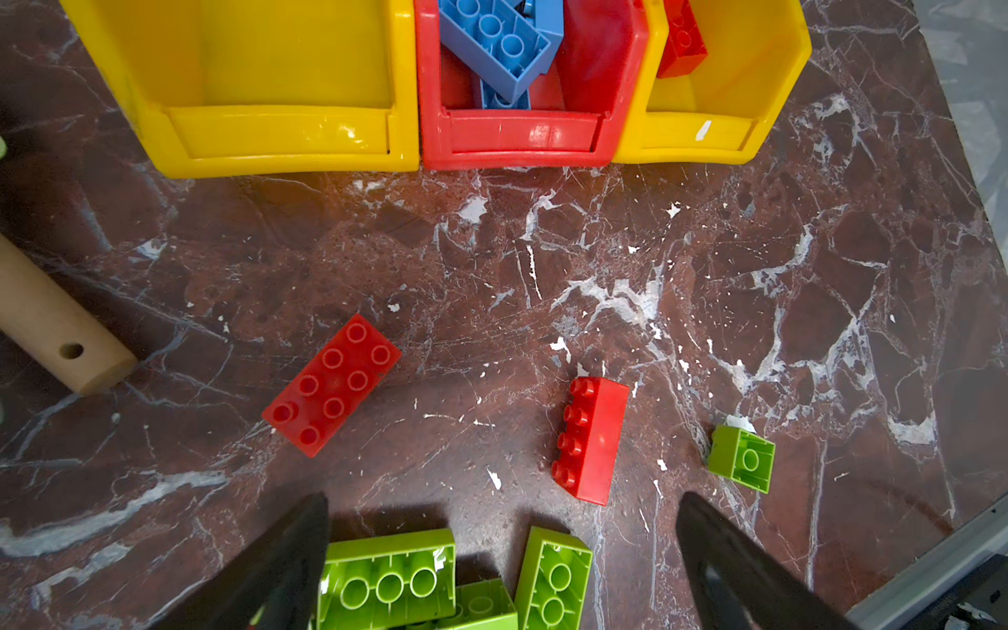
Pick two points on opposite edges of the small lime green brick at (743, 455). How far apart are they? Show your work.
Physical span ≈ 3.2 cm
Opposite edges: (734, 480), (752, 433)
Apparent span = √((752 − 734)² + (480 − 433)²) = 50 px
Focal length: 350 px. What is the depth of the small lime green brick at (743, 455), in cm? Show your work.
Depth = focal length × physical span ÷ apparent span = 350 × 3.2 ÷ 50 = 22.4 cm
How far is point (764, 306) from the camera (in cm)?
28.5
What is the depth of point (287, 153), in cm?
17.5
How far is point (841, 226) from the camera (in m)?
0.322
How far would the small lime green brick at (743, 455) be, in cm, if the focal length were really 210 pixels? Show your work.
Depth = focal length × physical span ÷ apparent span = 210 × 3.2 ÷ 50 = 13.4 cm
